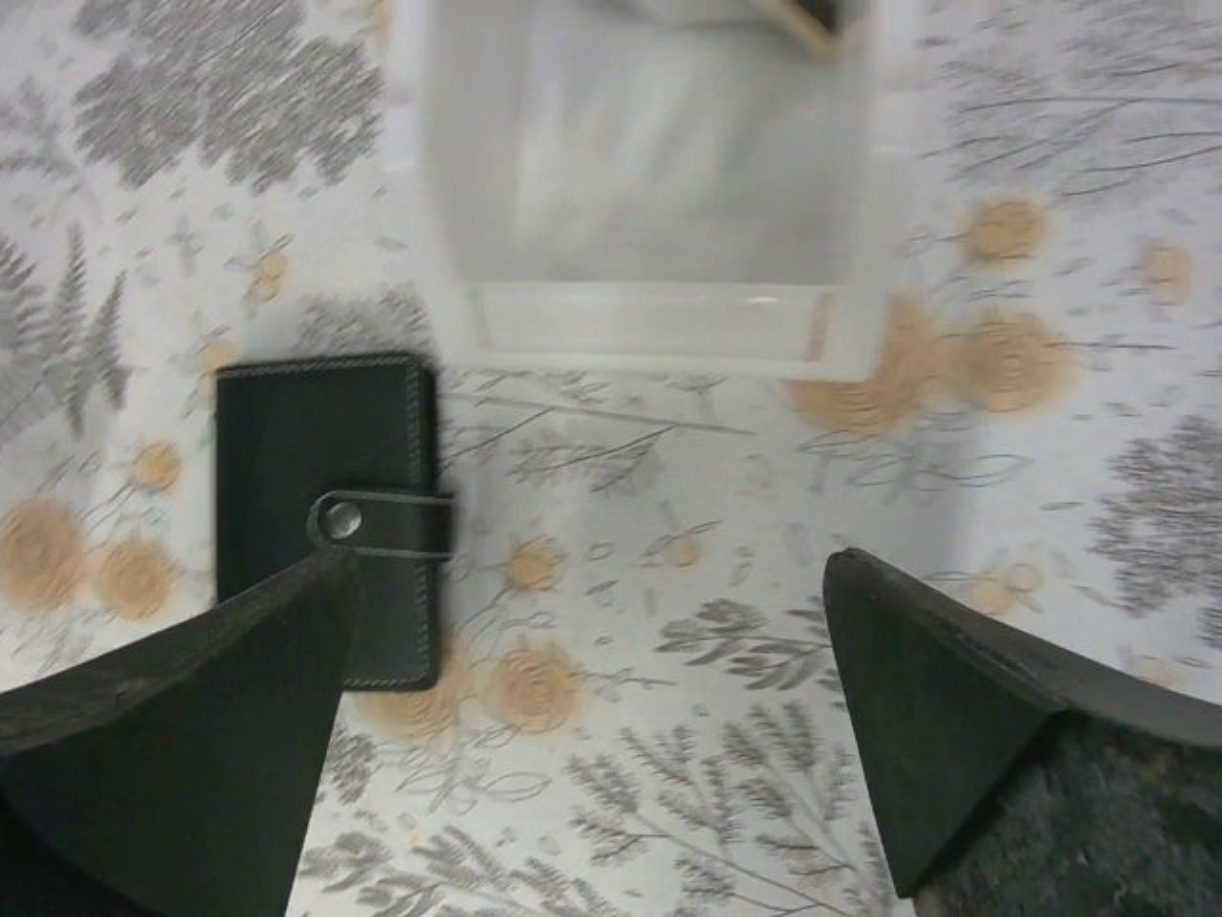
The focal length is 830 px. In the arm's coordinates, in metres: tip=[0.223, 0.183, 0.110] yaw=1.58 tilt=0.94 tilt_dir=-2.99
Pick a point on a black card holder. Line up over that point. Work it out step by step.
Black card holder: at (327, 421)
Going straight down, the gripper lands at: (662, 546)
Error right in the picture ~ -0.101 m
Error up in the picture ~ 0.039 m
Picture right, in the arm's axes = (cos(yaw), sin(yaw)) = (cos(1.58), sin(1.58)) = (-0.009, 1.000)
Picture up, in the arm's axes = (-sin(yaw), cos(yaw)) = (-1.000, -0.009)
Move = error right * picture right + error up * picture up = -0.101 * (-0.009, 1.000) + 0.039 * (-1.000, -0.009) = (-0.038, -0.101) m
Goal = tip + move = (0.223, 0.183) + (-0.038, -0.101) = (0.185, 0.082) m
Distance to move = sqrt((-0.038)**2 + (-0.101)**2) = 0.108 m
Already lined up (within 0.02 m)? 0.108 >= 0.02, so no
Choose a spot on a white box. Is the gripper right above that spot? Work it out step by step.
White box: at (568, 285)
Going straight down, the gripper lands at: (662, 546)
Error right in the picture ~ -0.018 m
Error up in the picture ~ 0.069 m
Picture right, in the arm's axes = (cos(yaw), sin(yaw)) = (cos(1.58), sin(1.58)) = (-0.009, 1.000)
Picture up, in the arm's axes = (-sin(yaw), cos(yaw)) = (-1.000, -0.009)
Move = error right * picture right + error up * picture up = -0.018 * (-0.009, 1.000) + 0.069 * (-1.000, -0.009) = (-0.069, -0.019) m
Goal = tip + move = (0.223, 0.183) + (-0.069, -0.019) = (0.154, 0.164) m
Distance to move = sqrt((-0.069)**2 + (-0.019)**2) = 0.072 m
Lined up (within 0.02 m)? 0.072 >= 0.02, so no
